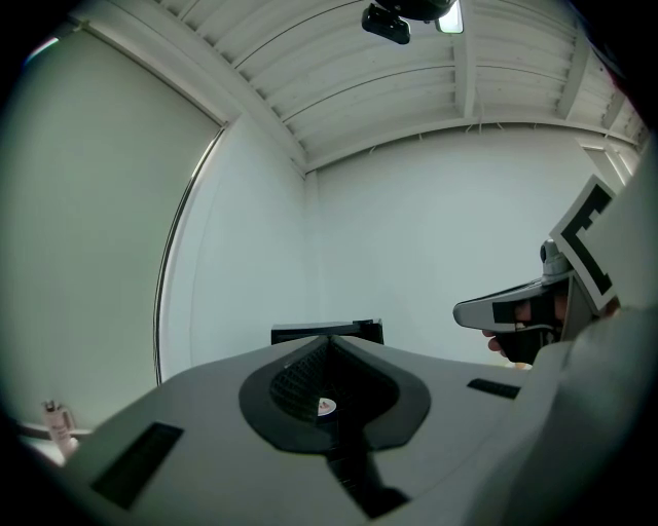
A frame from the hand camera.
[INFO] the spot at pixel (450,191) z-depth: 1.155m
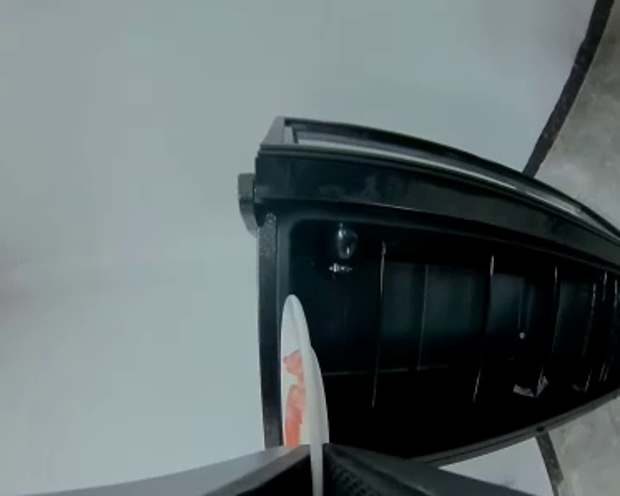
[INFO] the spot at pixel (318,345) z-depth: 0.587m
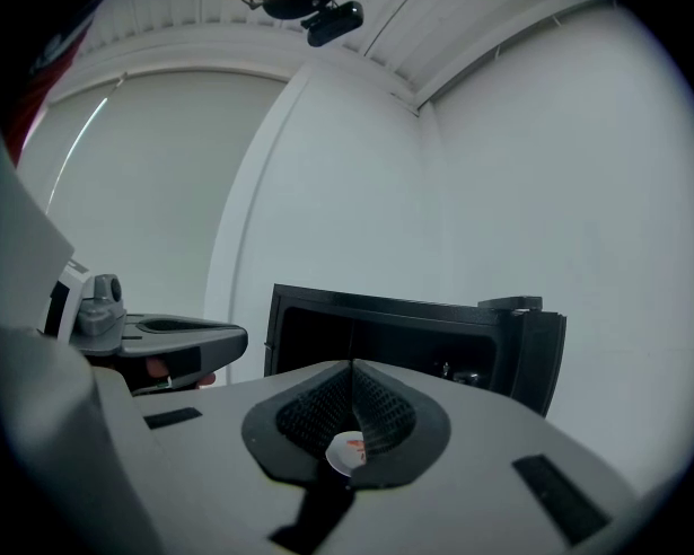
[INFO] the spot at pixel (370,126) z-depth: 1.018m
